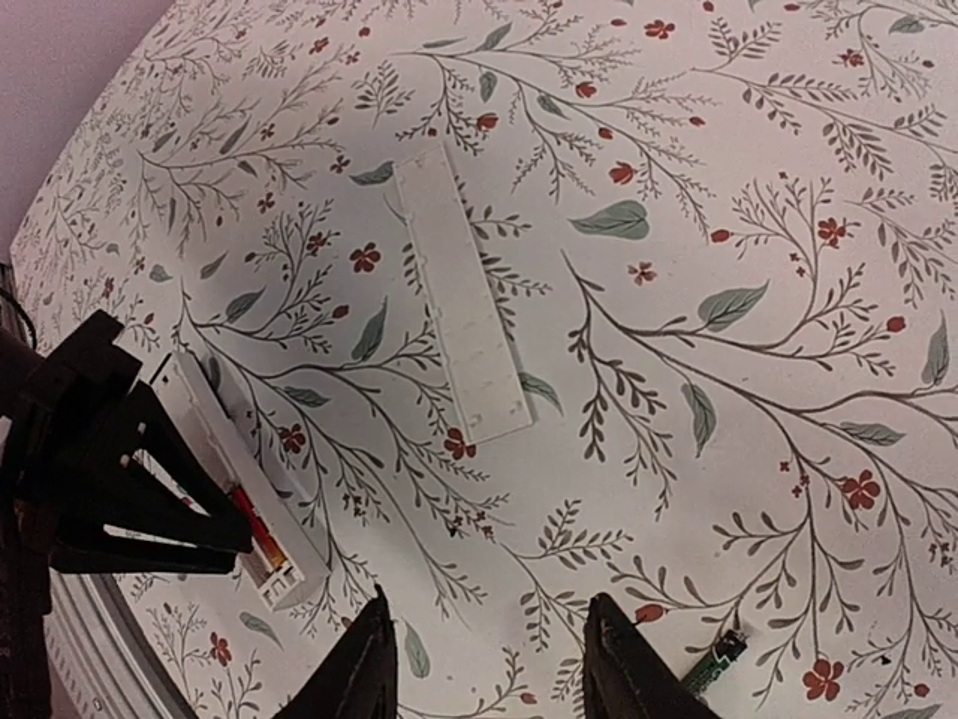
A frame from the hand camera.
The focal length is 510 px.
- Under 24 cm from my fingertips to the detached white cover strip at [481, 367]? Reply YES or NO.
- YES.
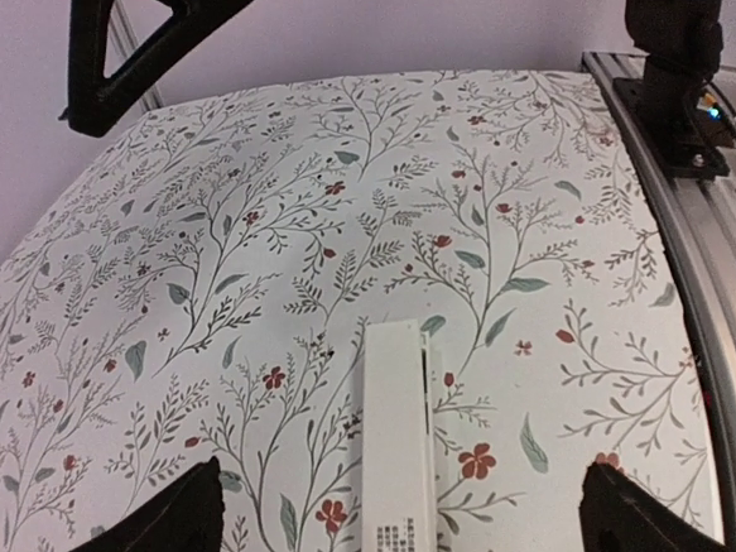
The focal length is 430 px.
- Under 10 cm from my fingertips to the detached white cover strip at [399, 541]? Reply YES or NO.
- YES.
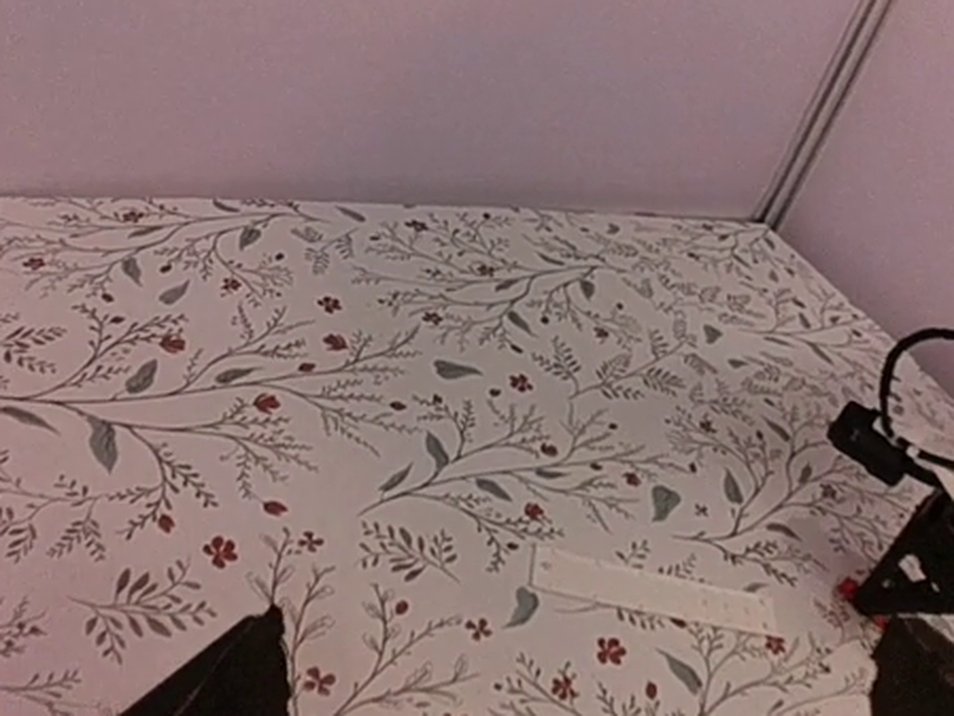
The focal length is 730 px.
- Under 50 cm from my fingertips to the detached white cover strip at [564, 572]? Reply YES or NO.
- YES.
